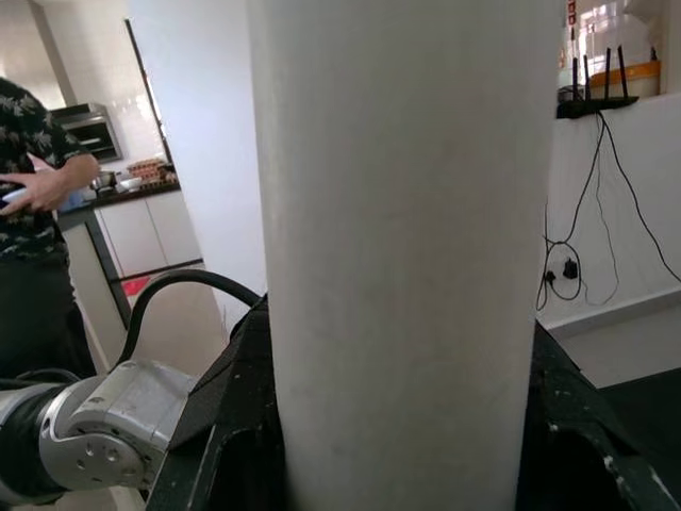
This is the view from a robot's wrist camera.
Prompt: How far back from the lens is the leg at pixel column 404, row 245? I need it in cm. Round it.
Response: 5cm

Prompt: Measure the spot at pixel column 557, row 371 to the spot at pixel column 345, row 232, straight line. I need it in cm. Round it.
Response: 4cm

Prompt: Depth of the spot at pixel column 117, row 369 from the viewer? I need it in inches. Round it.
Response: 10in

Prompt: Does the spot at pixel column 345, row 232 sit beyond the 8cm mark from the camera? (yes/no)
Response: no

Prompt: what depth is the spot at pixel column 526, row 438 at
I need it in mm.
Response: 62mm

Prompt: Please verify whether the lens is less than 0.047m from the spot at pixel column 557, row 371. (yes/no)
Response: no

